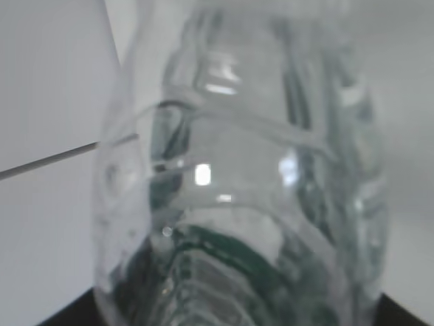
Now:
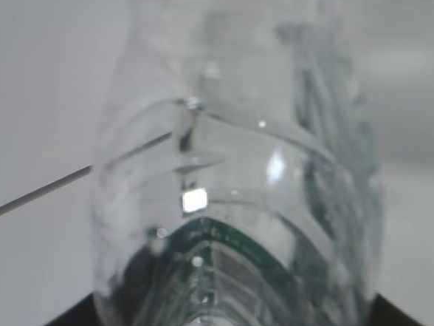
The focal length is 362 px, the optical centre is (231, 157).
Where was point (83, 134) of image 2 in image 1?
[10, 135]
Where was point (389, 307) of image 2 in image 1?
on the gripper
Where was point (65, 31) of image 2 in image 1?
[6, 25]
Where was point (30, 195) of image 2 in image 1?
out of view
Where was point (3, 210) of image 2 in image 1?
out of view
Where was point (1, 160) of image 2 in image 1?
out of view
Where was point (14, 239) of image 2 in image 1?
out of view
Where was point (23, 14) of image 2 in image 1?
out of view
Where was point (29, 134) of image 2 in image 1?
out of view
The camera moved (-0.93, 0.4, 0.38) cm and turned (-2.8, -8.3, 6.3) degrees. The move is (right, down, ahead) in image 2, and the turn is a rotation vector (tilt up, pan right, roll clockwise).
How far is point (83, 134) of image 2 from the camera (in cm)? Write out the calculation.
Same point in image 1: (10, 135)
Lens distortion: small
Corrected for the turn = (10, 135) rotated by (2.8, 8.3, -6.3) degrees = (74, 139)
Shift in x = 74 − 83 = -9 px, too small to triangulate
Depth ≈ 36.7 cm
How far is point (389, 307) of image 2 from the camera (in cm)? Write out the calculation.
Same point in image 1: it moves with the camera, so can't triangulate
Depth ≈ 8.0 cm
